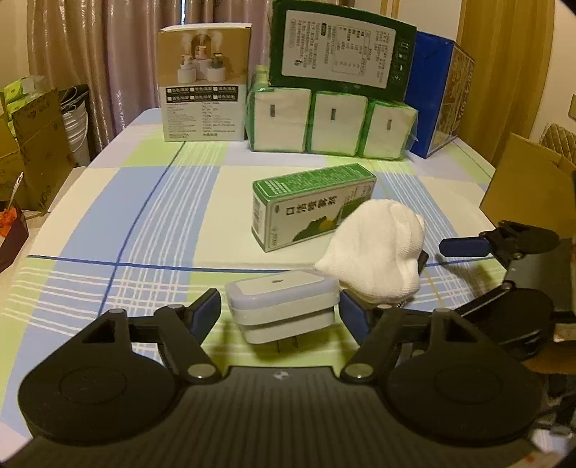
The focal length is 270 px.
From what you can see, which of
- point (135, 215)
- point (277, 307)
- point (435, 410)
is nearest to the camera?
point (435, 410)

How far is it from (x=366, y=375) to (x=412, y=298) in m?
0.18

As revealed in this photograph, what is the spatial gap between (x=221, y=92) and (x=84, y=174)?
0.765ft

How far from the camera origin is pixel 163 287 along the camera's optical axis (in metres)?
0.20

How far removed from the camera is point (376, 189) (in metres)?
0.33

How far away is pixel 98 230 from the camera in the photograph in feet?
0.77

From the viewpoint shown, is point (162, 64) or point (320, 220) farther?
point (162, 64)

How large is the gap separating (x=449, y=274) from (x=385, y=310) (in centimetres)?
18.5

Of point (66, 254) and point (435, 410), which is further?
point (66, 254)

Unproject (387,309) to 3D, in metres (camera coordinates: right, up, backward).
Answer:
(0.041, -0.031, -0.096)

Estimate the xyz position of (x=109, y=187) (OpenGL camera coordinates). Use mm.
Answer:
(-219, 54, -290)

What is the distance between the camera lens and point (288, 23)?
263mm

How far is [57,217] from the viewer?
239 mm

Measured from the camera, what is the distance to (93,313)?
168 mm

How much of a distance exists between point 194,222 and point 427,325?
226 mm

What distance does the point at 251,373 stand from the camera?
60 millimetres

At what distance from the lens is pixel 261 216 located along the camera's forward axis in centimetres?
21.5
